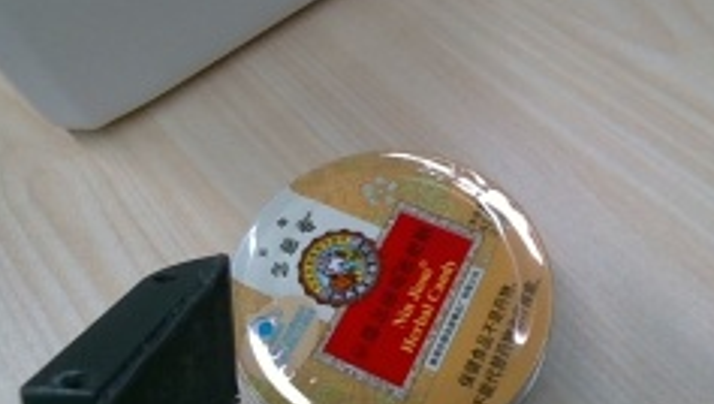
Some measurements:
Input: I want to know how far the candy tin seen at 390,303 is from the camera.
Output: Roughly 136 millimetres
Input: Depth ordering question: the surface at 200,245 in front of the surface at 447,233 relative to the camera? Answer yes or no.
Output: No
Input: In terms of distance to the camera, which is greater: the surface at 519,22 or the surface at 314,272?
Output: The surface at 519,22
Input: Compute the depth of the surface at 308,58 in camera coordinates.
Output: Roughly 207 millimetres
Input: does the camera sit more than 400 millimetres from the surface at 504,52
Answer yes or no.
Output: No
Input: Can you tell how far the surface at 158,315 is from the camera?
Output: Roughly 78 millimetres
